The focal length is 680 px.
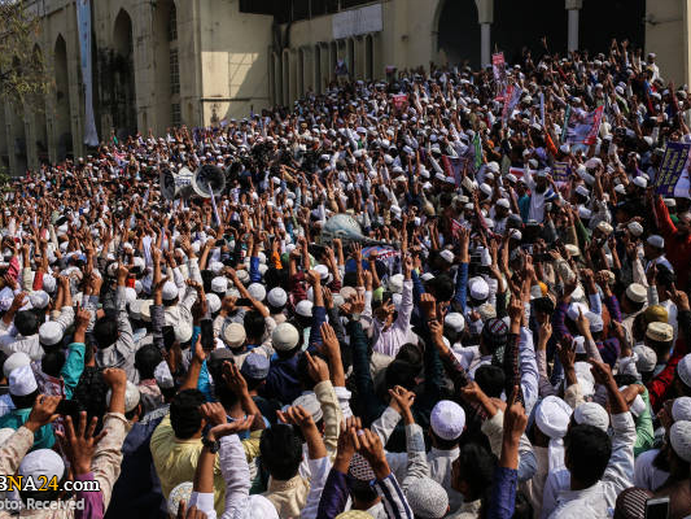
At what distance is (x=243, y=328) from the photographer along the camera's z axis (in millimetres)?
4475

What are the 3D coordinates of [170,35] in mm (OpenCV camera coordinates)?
(-8059, -10299, 31242)

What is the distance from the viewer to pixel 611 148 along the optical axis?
9.50 metres

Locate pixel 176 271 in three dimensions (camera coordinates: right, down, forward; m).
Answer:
(-1.64, 0.12, 6.62)

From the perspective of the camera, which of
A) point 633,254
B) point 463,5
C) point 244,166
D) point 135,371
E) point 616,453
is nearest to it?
point 616,453

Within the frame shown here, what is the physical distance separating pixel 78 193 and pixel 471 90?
11.0m

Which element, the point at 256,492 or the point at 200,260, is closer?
the point at 256,492

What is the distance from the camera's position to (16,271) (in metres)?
7.87

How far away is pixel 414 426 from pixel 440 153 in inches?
360

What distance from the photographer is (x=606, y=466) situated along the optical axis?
107 inches

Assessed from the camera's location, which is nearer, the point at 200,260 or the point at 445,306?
the point at 445,306

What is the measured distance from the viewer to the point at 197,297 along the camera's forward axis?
5.71m

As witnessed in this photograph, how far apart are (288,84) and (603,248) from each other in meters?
24.5

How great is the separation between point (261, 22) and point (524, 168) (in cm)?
2284

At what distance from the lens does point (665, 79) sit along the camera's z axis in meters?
16.5

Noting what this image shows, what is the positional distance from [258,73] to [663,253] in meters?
26.1

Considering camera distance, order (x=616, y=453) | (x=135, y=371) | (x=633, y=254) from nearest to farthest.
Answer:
(x=616, y=453), (x=135, y=371), (x=633, y=254)

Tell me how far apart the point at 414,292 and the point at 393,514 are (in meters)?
3.25

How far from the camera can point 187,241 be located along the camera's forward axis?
7715 mm

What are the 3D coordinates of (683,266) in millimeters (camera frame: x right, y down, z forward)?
(3232, 68, 6437)

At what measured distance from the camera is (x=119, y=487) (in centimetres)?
344

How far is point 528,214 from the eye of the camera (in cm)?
875

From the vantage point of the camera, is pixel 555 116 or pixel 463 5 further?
pixel 463 5
